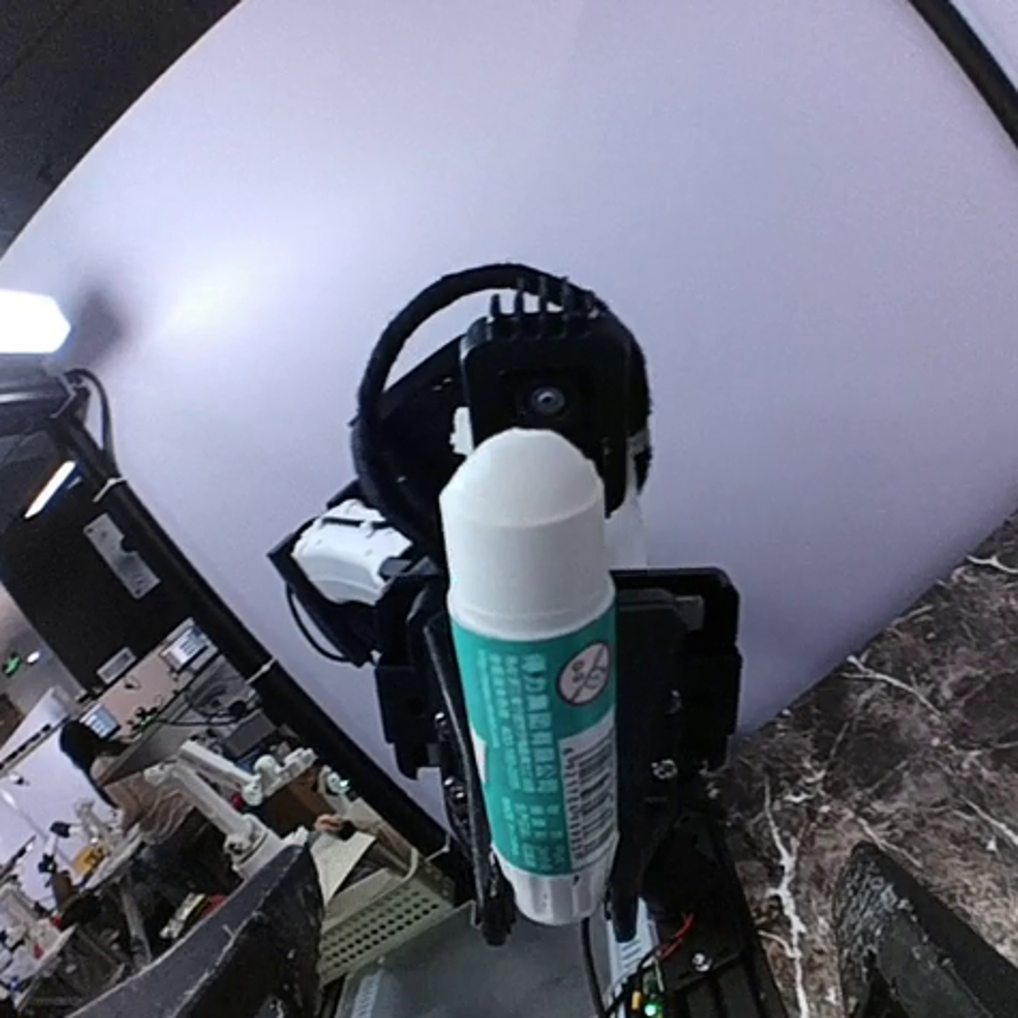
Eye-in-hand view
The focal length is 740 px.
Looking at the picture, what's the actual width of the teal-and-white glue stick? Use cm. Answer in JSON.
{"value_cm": 2.2}
